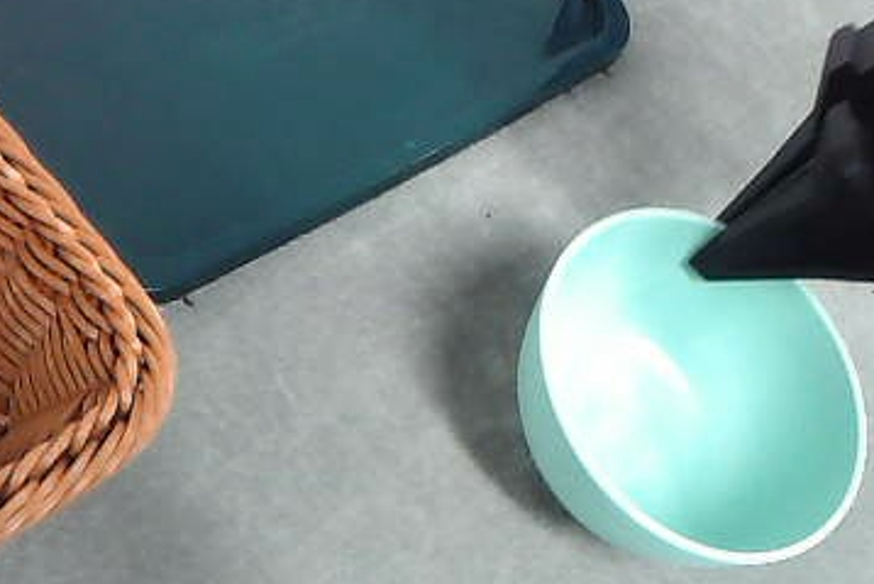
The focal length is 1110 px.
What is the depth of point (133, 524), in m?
0.324
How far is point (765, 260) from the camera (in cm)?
37.0
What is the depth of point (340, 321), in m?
0.376
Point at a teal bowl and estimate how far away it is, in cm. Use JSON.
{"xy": [692, 406], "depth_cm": 41.7}
